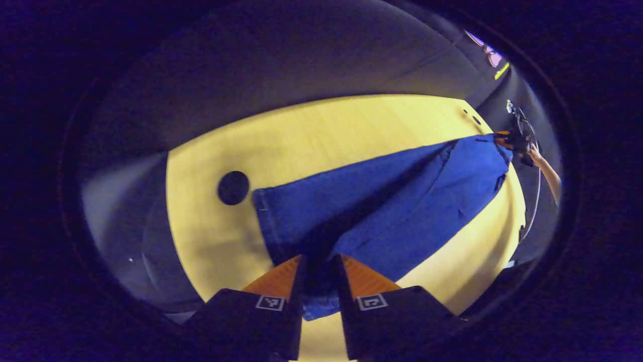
Point x=330, y=86 — depth (inches)? Roughly is fine. Return JSON.
Answer: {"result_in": 8}
Kindly provide the distance between point x=349, y=149 and point x=330, y=86. Give it in inches. Roughly is fine. Return JSON.
Answer: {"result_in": 5}
How far off is point x=228, y=184 from whoever took this picture (inches)? Roughly is fine. Return JSON.
Answer: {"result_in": 7}
Depth-wise, which is further back, point x=292, y=194 or point x=349, y=149? Return JSON.
Answer: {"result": "point x=349, y=149"}
Give me the range from the camera to point x=221, y=267. Give it in inches. Roughly is fine. Return JSON.
Answer: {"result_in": 6}
